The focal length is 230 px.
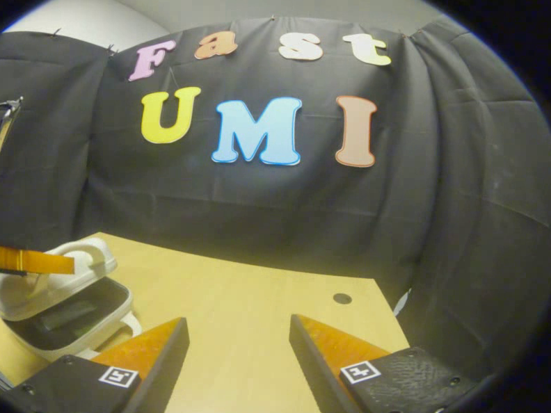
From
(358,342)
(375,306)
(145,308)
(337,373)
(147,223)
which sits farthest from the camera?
(147,223)

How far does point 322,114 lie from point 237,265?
678mm

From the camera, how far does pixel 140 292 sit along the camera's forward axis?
1.458 ft

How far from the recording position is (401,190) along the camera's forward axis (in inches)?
28.34

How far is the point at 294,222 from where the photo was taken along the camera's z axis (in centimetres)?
80.3

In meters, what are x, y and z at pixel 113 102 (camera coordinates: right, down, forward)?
(-0.853, -0.696, 0.851)

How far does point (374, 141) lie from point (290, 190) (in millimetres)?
384

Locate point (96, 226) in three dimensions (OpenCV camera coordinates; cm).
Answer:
(-98.7, 10.6, 93.1)

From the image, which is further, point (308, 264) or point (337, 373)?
point (308, 264)

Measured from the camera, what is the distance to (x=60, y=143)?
68.6 centimetres

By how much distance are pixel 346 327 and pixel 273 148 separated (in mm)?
680

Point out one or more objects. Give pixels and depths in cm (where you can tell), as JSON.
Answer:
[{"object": "wooden table", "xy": [243, 356], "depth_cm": 31.2}, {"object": "small white hard-shell suitcase", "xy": [66, 300]}]

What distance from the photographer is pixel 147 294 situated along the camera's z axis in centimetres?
44.2

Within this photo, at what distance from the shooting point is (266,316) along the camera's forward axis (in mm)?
445

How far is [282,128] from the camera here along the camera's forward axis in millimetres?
772

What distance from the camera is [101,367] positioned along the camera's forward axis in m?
0.045

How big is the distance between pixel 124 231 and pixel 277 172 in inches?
32.26

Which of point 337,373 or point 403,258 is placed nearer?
point 337,373
